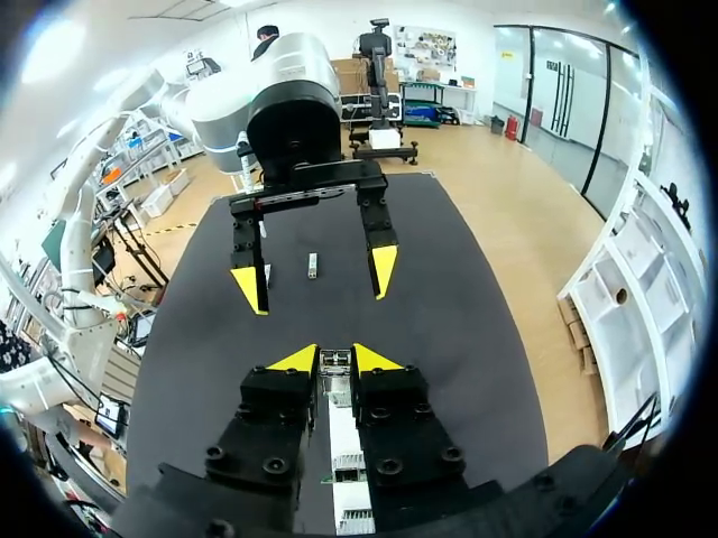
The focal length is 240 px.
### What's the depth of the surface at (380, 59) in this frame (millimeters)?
The distance from the camera to the surface at (380, 59) is 1568mm.

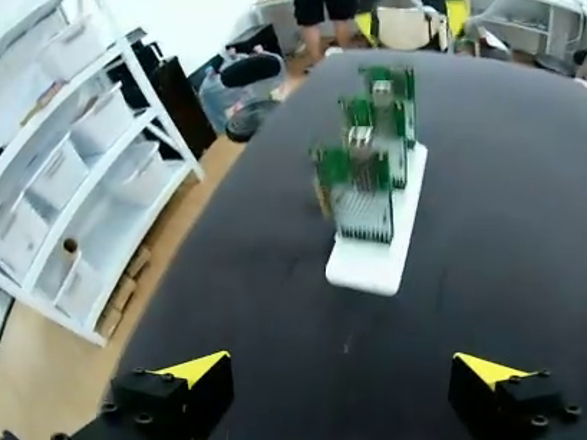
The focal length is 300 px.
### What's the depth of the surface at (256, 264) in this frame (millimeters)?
The distance from the camera to the surface at (256, 264) is 358mm.

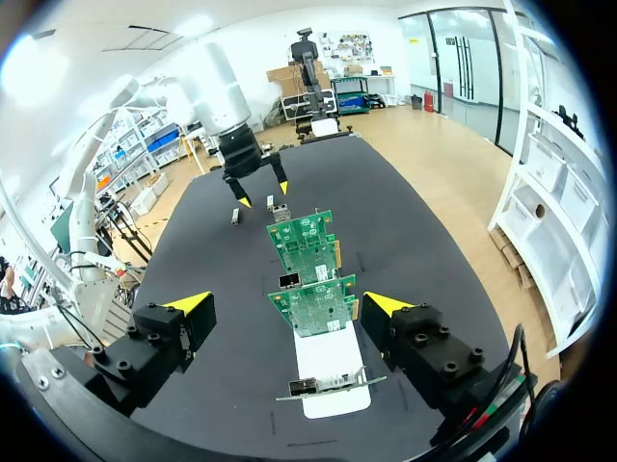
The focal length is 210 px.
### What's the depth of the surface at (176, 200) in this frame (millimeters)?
The distance from the camera to the surface at (176, 200) is 2378mm.

